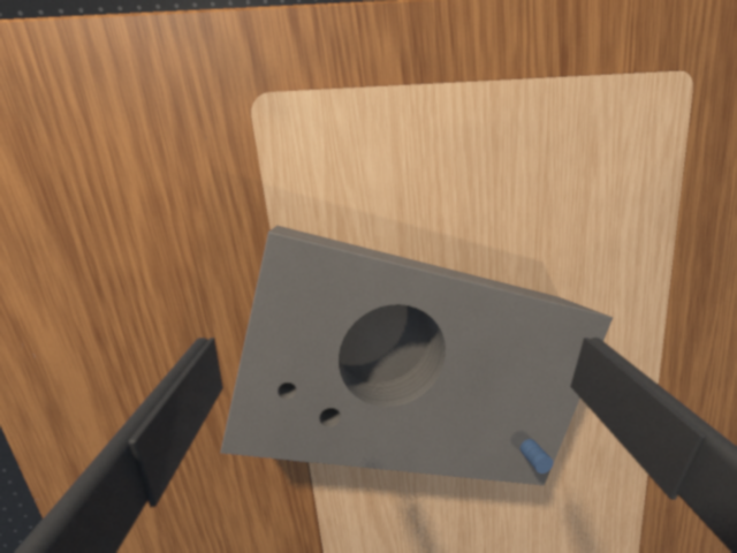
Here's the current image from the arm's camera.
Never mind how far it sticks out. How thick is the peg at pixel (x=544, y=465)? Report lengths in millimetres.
Roughly 10 mm.

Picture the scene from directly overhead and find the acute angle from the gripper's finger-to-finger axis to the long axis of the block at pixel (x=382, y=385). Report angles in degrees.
Roughly 15°.

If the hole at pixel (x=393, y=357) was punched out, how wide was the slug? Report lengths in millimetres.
Roughly 51 mm.

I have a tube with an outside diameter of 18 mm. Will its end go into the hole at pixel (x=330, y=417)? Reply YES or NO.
NO.

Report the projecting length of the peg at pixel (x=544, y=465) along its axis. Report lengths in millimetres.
Roughly 13 mm.

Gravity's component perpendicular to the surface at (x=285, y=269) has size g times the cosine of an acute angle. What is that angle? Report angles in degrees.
Roughly 0°.

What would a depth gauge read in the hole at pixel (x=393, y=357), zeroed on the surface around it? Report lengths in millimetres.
Roughly 23 mm.

